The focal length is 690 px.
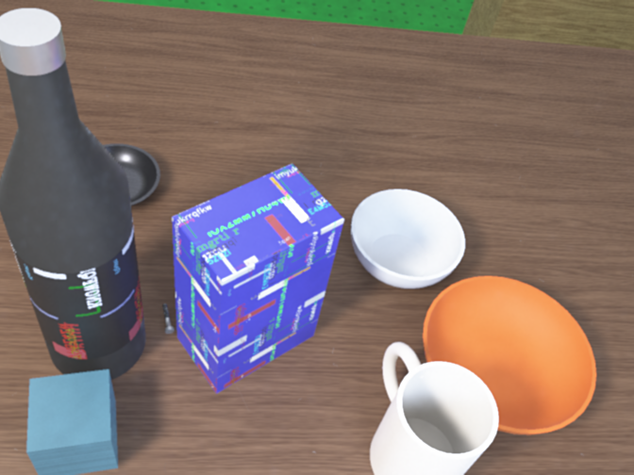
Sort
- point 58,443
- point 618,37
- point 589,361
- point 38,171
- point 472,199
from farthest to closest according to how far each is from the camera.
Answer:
point 618,37, point 472,199, point 589,361, point 58,443, point 38,171

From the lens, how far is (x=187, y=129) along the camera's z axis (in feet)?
2.379

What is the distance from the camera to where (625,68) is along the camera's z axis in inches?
35.72

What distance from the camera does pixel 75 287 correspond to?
0.434 m

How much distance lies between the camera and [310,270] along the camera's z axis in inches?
19.42

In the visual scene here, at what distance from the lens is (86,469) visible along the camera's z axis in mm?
490

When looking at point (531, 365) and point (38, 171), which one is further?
point (531, 365)

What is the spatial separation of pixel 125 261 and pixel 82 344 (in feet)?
0.274

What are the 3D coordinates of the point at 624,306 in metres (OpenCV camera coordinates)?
(0.294, 0.066, 0.658)

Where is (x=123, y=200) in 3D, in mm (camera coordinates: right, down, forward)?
(-117, -23, 414)

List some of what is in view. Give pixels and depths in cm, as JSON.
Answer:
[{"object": "box", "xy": [252, 273], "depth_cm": 44.0}, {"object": "bottle", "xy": [67, 209], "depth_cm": 38.7}, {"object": "bowl", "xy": [407, 238], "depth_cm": 66.7}]

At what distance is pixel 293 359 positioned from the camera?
0.575 meters

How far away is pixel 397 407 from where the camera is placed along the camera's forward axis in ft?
1.503

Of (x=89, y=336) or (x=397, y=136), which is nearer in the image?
(x=89, y=336)

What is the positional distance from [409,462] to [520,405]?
15.1cm

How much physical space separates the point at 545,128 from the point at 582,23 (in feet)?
3.330

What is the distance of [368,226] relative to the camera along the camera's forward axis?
25.81 inches

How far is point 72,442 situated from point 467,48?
26.64 inches
